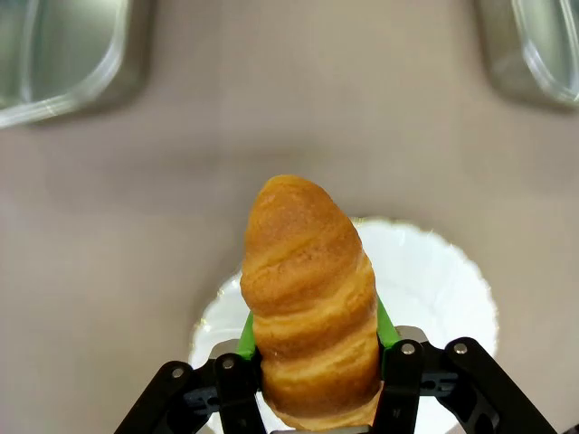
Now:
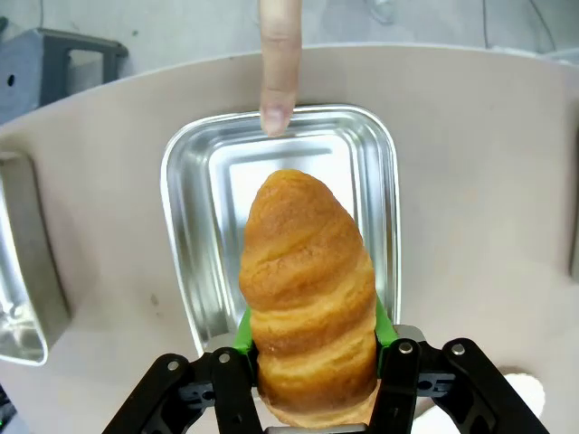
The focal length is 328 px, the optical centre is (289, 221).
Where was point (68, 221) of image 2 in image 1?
out of view
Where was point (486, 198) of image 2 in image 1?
out of view
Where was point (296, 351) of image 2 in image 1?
moved
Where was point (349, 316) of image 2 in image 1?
moved
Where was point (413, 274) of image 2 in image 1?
[212, 13]
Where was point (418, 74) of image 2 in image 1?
out of view
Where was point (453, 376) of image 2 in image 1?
on the gripper
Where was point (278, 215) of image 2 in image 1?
moved
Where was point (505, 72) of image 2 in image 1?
out of view
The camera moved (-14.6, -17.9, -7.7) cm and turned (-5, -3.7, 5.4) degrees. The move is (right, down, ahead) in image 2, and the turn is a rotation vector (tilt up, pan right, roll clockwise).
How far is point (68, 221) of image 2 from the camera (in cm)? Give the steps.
Match in image 1: out of view, so can't triangulate
Estimated depth ≈ 22.5 cm
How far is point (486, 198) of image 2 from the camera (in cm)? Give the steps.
Match in image 1: out of view, so can't triangulate
Estimated depth ≈ 22.5 cm
